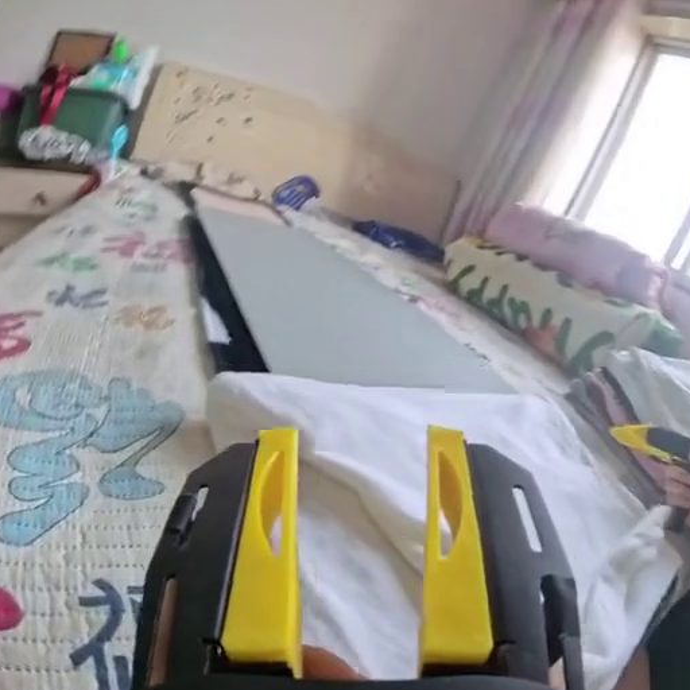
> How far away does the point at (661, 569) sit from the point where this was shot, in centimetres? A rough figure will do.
31
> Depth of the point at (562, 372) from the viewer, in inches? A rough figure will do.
45
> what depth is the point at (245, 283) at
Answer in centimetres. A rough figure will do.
65
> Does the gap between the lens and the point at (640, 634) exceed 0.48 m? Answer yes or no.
No
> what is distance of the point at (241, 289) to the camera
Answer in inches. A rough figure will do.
24
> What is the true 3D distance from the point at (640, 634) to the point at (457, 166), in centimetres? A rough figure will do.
300
